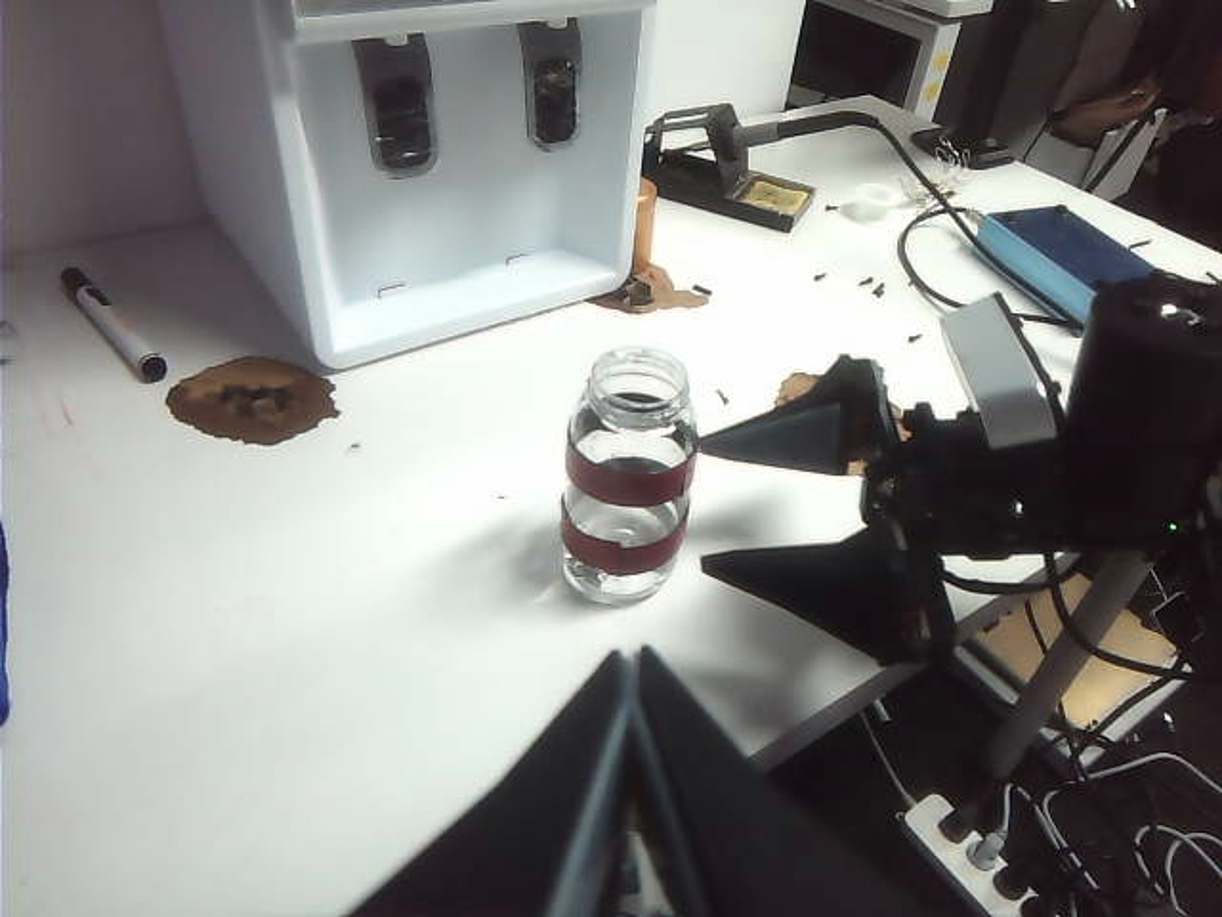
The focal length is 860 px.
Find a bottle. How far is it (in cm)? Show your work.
Pixel: (627, 478)
Opposite edges: (565, 471), (691, 479)
Span in the image = sqrt((691 - 565)^2 + (479 - 471)^2) = 126 px
Actual span: about 6.0 cm
Distance from the camera = focal length * actual span / span in the image = 860 * 6.0 / 126 = 41.0 cm
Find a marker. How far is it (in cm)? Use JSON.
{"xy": [109, 321], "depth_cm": 60.6}
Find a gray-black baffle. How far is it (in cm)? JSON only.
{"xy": [550, 86], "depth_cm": 54.8}
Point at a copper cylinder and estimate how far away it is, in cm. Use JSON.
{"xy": [646, 222], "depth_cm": 70.0}
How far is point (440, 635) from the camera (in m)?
0.440
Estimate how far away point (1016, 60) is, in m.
0.856
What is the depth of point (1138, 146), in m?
2.224
